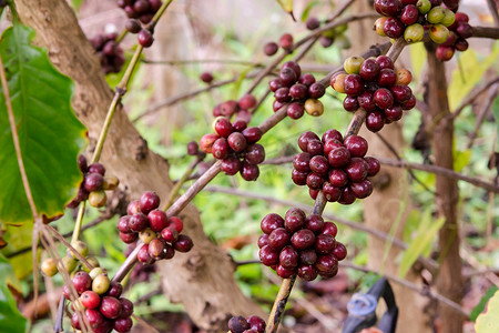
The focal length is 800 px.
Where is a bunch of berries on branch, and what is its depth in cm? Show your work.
Pixel: (301, 245)
Endpoints: (262, 234), (343, 259)
Size in the image = √((343 − 262)² + (259 − 234)²) = 85 px
Real size ≈ 4.9 cm
Depth = focal length × real size / size in the image = 800 × 4.9 / 85 = 46.1 cm
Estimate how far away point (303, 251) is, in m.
0.465
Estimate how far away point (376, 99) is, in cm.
47.9
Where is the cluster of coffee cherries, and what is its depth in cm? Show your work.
Pixel: (334, 167)
Endpoints: (297, 154), (373, 175)
Size in the image = √((373 − 297)² + (175 − 154)²) = 79 px
Real size ≈ 4.6 cm
Depth = focal length × real size / size in the image = 800 × 4.6 / 79 = 46.6 cm
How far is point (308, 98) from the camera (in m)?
0.554
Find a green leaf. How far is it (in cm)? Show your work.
Pixel: (420, 242)
Endpoints: (400, 276), (440, 218)
Size in the image = √((440 − 400)² + (276 − 218)²) = 70 px
Real size ≈ 6.5 cm
Depth = focal length × real size / size in the image = 800 × 6.5 / 70 = 74.3 cm
